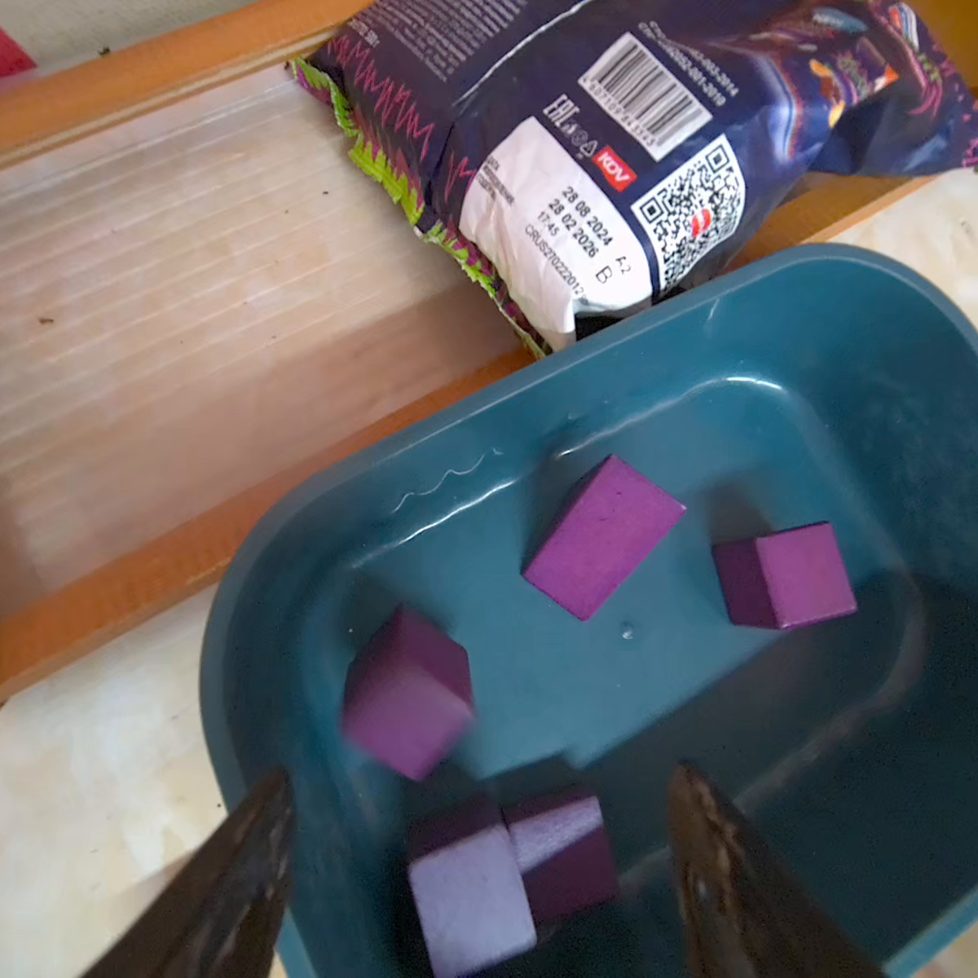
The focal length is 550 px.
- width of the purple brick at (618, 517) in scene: 0.03 m.
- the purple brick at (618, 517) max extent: 0.05 m.
